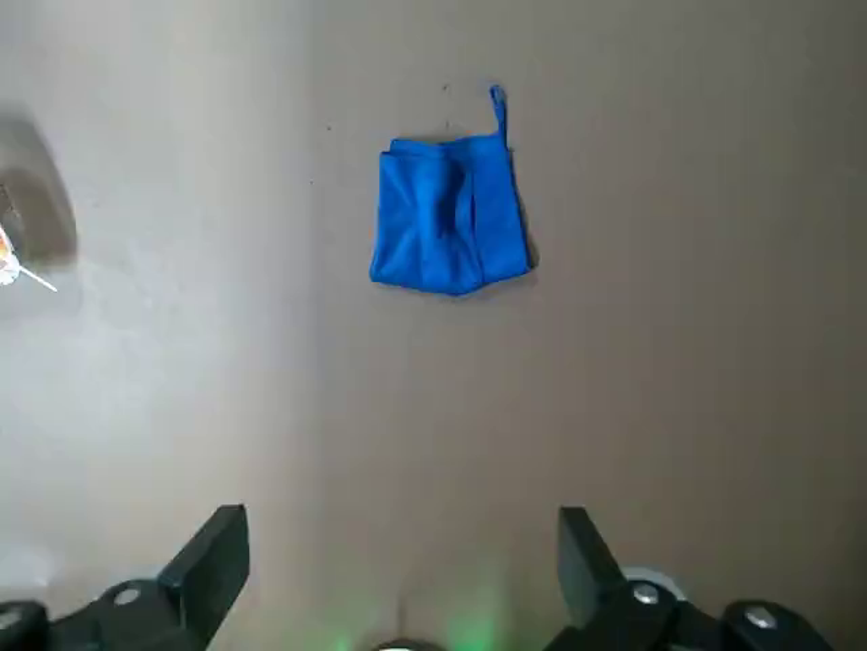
I need to move sideways to line up with the cloth at pixel [450, 231], and the move is 2.2cm to the right.
In the gripper's forward direction, the gap from the tips to the cloth at pixel [450, 231] measures 39.0cm.
In the wrist camera image, the vertical offset of the cloth at pixel [450, 231] from the gripper's pointing line is 10.8cm up.
